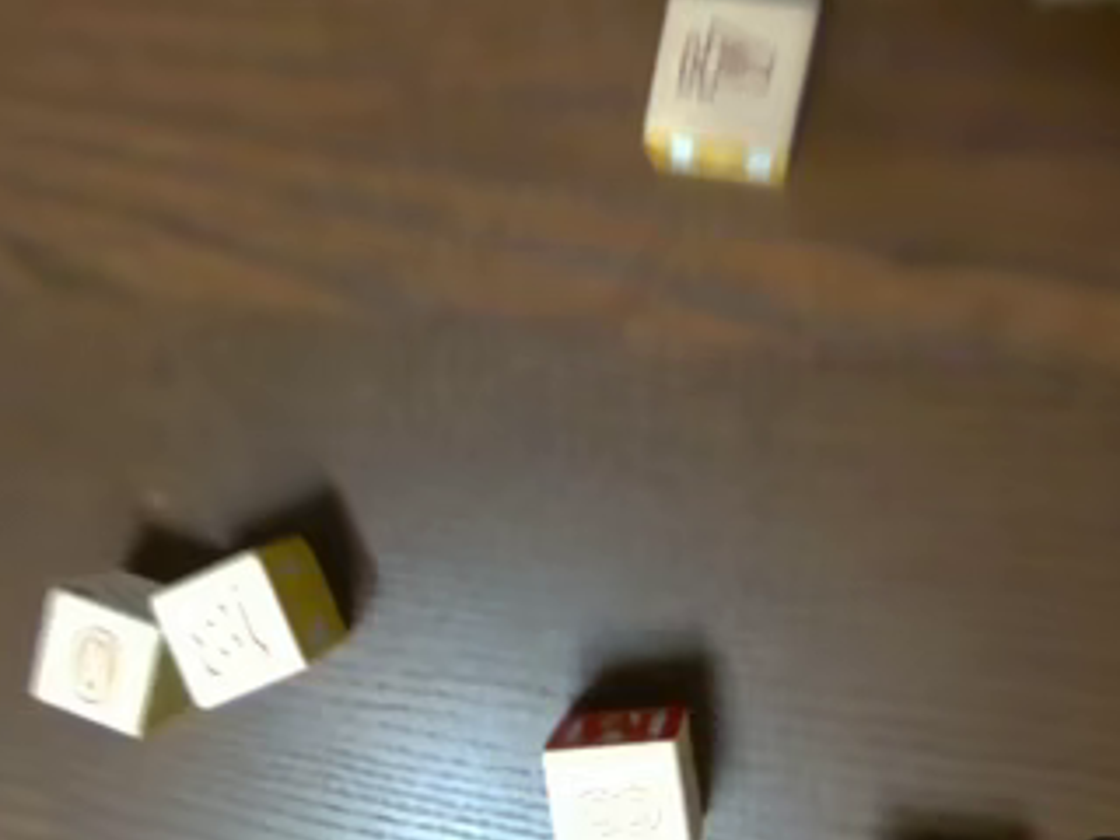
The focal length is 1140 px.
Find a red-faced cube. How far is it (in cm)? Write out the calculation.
Pixel: (617, 754)
Edge pixels: (550, 801), (697, 789)
Apparent size = sqrt((697 - 550)^2 + (801 - 789)^2) = 147 px
True size ≈ 3.2 cm
Depth = focal length * true size / apparent size = 1140 * 3.2 / 147 = 24.8 cm
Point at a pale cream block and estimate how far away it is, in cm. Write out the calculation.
Pixel: (106, 673)
Edge pixels: (75, 581), (119, 729)
Apparent size = sqrt((119 - 75)^2 + (729 - 581)^2) = 154 px
True size ≈ 3.8 cm
Depth = focal length * true size / apparent size = 1140 * 3.8 / 154 = 28.1 cm
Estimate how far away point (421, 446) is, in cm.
28.2
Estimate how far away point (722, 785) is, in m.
0.273
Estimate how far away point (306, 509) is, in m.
0.292
